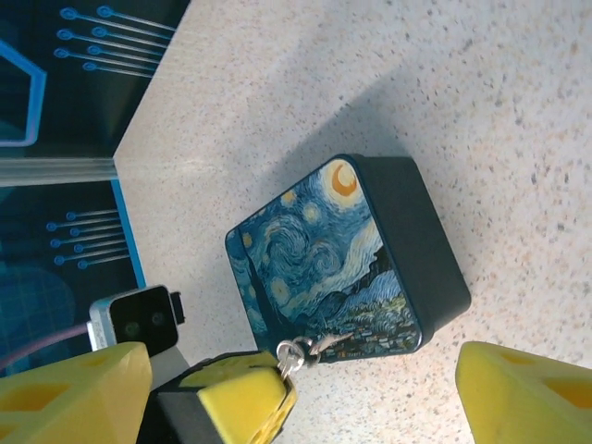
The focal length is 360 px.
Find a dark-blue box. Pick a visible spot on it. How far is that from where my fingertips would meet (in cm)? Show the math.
Where the fingertips would meet: at (302, 360), depth ≈ 9.3 cm
Dark-blue box: at (346, 253), depth ≈ 23.6 cm
Forward = object depth - fingertip depth = 23.6 - 9.3 = 14.3 cm
Right of the fingertips ≈ 3.0 cm
Down from the fingertips ≈ -1.6 cm
Total distance = sqrt(forward^2 + right^2 + down^2) = sqrt(14.3^2 + 3.0^2 + (-1.6)^2) = 14.7 cm
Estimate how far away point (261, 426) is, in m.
0.170
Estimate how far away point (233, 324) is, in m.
0.504
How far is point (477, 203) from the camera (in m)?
0.243
